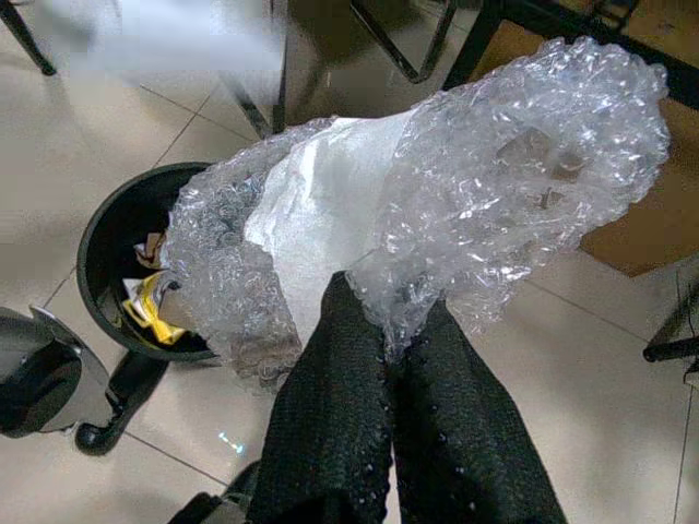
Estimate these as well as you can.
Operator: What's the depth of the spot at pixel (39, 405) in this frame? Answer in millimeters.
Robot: 391 millimeters
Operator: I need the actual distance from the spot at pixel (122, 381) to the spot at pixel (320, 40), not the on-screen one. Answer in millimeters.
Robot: 740 millimeters
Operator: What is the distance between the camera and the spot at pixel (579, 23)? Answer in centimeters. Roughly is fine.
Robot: 42 centimeters
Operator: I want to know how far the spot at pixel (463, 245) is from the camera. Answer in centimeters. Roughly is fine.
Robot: 8 centimeters
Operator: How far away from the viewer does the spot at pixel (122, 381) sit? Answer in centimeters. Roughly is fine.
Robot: 64 centimeters
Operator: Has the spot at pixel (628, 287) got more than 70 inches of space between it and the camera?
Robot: no
